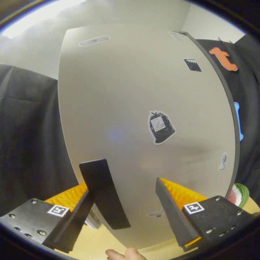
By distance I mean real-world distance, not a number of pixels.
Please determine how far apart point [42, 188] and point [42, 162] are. 18.9 centimeters
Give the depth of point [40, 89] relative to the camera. 69.9 centimeters
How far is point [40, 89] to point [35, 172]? 71.8 centimeters
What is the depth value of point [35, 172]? 49.1 centimeters
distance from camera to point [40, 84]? 71.2 centimeters
